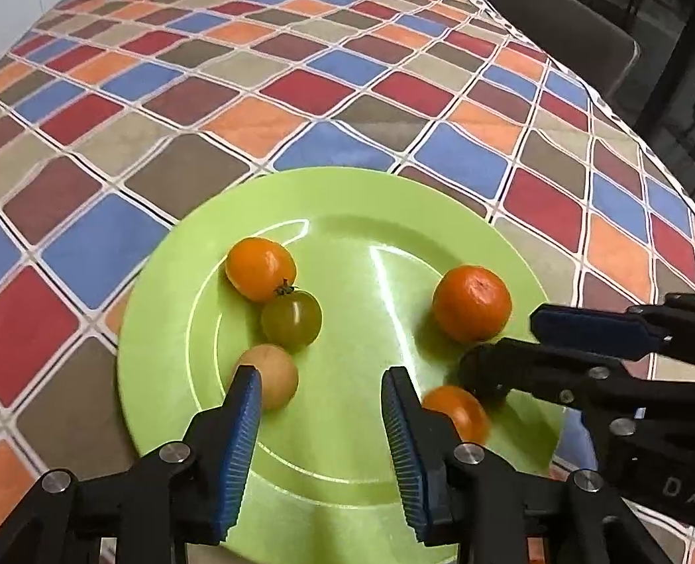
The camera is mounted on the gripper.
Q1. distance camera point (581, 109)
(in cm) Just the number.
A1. 43.2

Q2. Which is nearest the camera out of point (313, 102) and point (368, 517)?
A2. point (368, 517)

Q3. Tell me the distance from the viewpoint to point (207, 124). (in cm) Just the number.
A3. 29.0

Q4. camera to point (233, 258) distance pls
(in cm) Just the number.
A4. 18.7

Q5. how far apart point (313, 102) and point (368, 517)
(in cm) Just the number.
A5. 30.8

